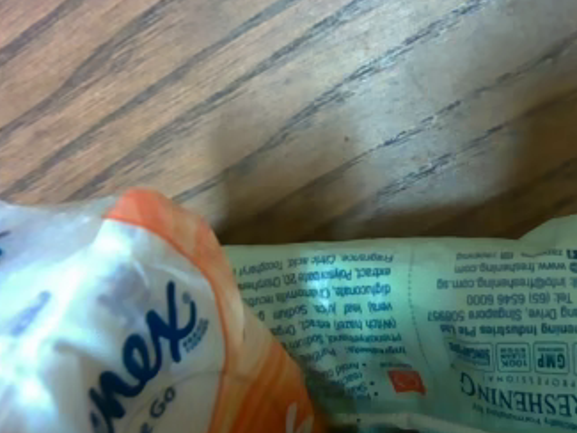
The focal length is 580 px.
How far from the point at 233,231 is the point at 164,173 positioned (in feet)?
0.057

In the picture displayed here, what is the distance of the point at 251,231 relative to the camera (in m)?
0.115

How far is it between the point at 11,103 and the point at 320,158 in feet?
0.209

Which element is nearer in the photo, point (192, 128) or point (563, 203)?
point (563, 203)

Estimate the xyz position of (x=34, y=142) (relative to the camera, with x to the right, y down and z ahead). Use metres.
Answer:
(-0.049, -0.014, 0.126)

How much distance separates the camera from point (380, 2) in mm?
97

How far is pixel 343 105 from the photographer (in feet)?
0.338

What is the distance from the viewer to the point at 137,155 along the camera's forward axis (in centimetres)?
11.9

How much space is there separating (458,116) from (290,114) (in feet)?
0.099

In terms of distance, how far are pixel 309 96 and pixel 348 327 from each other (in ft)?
0.140

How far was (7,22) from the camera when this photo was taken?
122 mm

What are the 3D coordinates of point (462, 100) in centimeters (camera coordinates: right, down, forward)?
(3.0, -2.0, 9.6)

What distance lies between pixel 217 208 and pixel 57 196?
0.114ft

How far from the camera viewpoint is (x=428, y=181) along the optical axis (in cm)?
10.1

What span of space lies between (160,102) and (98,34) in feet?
0.054

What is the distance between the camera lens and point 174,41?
111 millimetres

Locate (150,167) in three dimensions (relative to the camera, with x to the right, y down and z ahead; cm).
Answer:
(-2.6, -0.9, 11.9)

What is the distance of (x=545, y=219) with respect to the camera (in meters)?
0.095

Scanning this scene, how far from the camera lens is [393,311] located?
3.26 inches

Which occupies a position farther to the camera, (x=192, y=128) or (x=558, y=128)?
(x=192, y=128)
